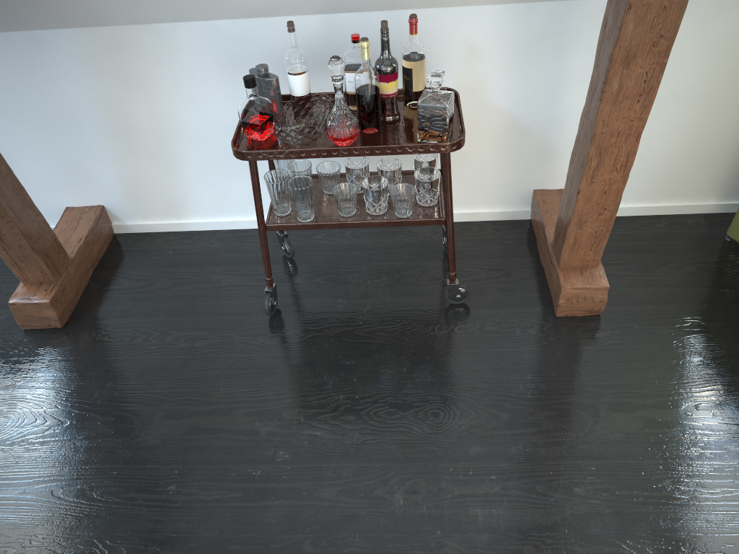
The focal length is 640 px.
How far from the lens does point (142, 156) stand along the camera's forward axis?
2.73m

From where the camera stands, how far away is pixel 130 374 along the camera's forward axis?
2349 millimetres

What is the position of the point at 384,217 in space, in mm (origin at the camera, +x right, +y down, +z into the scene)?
(53, -213, 2289)

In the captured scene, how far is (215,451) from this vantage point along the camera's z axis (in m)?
2.08

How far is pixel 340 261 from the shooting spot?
2.74 metres

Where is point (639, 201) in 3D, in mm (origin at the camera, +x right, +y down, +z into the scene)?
(1182, -331, 2807)

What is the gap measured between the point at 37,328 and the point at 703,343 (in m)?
2.53

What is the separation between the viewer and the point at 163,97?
2.54m

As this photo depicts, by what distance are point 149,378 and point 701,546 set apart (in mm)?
1842

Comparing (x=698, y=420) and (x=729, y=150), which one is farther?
(x=729, y=150)

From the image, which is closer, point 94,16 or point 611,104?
point 611,104

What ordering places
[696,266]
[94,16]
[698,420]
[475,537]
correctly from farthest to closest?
[696,266]
[94,16]
[698,420]
[475,537]

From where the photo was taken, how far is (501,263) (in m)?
2.67

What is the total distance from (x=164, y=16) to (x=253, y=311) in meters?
1.14

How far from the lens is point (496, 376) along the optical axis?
2.23 meters

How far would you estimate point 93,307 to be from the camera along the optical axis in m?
2.63

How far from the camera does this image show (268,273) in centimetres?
242

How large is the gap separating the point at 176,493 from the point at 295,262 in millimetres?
1107

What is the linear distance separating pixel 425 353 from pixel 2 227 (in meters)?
1.58

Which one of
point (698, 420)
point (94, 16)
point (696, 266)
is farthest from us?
point (696, 266)

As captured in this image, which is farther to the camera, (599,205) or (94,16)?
(94,16)

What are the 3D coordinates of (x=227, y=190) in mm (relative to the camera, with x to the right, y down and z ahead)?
(-628, -382, 2832)

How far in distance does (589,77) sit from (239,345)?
65.8 inches
